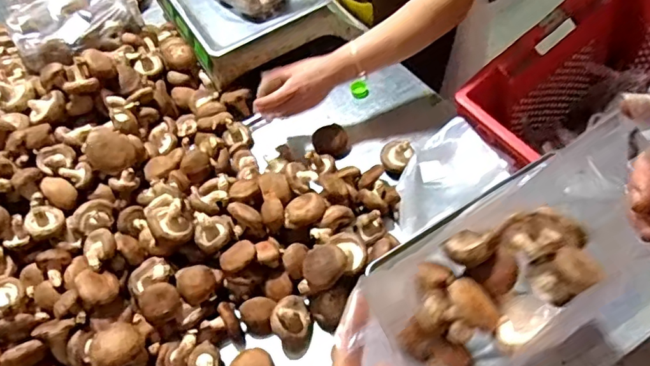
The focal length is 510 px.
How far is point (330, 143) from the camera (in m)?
0.840
